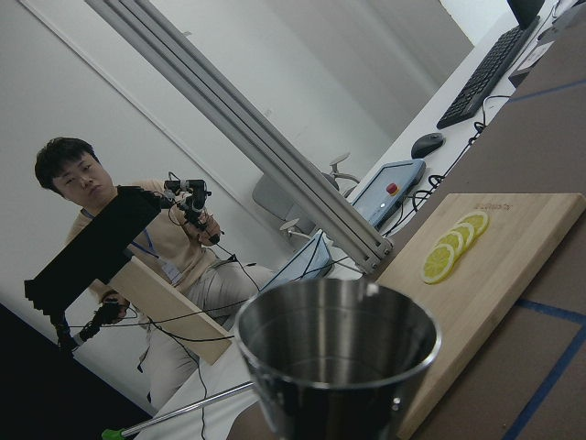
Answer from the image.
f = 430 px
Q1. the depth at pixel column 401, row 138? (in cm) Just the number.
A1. 148.4

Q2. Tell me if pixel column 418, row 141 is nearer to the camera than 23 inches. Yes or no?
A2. No

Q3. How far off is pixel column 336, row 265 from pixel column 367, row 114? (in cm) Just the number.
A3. 198.3

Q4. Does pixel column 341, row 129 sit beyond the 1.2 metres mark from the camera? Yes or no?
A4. Yes

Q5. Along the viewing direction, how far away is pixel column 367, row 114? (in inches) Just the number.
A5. 113.7

